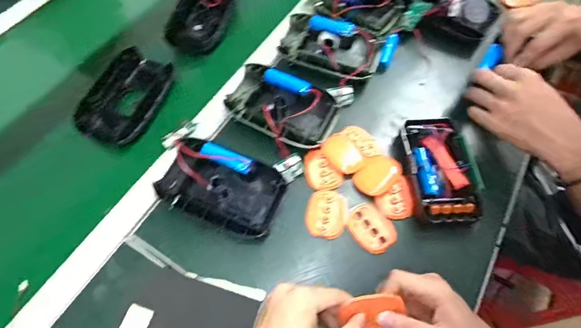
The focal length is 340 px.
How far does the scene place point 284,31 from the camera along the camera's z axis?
58.0 cm

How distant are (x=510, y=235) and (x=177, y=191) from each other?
2.030 ft

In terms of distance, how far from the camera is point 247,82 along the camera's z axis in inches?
19.46

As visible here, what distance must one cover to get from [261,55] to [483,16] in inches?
14.86

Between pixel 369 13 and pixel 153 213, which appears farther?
pixel 369 13

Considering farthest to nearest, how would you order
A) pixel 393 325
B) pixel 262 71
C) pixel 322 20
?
1. pixel 322 20
2. pixel 262 71
3. pixel 393 325

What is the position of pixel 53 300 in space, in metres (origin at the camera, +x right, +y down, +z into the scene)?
(-0.268, 0.154, 0.382)

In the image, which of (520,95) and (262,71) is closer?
(520,95)

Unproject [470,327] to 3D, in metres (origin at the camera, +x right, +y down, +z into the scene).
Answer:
(0.169, 0.153, 0.317)

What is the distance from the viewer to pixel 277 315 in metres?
0.284

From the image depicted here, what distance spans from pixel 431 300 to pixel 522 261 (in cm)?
46.6

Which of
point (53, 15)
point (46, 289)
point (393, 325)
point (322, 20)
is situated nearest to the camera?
point (393, 325)

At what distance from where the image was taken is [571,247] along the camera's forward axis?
0.576 m

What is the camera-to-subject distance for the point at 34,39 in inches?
32.47

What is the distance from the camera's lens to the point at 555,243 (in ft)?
1.948

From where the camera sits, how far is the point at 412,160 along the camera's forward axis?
0.447 meters

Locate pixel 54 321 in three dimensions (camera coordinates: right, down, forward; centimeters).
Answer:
(-26.3, 17.5, 37.7)

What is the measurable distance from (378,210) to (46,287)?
1.325ft

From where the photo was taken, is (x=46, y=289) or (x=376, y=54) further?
(x=376, y=54)

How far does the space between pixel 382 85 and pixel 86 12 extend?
2.521 feet

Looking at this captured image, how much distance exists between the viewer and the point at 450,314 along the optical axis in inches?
12.44

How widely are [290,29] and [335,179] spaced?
0.914 ft

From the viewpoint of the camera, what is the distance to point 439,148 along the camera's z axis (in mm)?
447
